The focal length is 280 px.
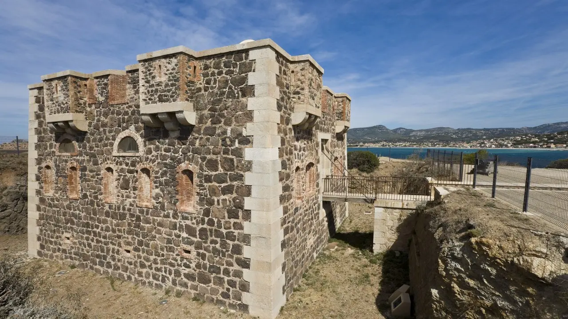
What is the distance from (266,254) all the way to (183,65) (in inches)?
215

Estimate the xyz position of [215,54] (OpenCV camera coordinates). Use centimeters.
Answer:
(-185, -284, 762)

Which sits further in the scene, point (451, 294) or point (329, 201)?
point (329, 201)

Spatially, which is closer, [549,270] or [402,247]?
[549,270]

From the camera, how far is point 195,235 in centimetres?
804

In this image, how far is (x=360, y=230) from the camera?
14492 millimetres

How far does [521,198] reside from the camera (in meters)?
9.26

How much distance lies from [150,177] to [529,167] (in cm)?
1083

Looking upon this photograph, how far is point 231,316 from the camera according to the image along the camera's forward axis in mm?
7512

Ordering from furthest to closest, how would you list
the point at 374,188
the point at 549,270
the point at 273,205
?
the point at 374,188, the point at 273,205, the point at 549,270

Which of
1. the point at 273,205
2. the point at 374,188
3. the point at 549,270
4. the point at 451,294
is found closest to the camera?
the point at 549,270

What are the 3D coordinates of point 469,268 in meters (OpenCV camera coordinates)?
(3.72, 2.20, 5.64)

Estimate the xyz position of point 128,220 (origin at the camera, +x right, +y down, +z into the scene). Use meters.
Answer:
(-5.06, 1.98, 9.12)

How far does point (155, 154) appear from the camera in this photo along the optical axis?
334 inches

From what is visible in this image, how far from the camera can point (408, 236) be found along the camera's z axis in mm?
11328

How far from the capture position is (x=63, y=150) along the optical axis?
10305 millimetres

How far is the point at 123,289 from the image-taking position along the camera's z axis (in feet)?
29.3

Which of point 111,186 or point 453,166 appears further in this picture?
point 453,166

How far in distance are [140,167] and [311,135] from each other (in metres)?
5.79

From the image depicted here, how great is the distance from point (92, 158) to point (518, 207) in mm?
13554

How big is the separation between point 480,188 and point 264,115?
9.94 metres

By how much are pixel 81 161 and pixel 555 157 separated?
70.7 m

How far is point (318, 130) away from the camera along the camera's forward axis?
1105cm
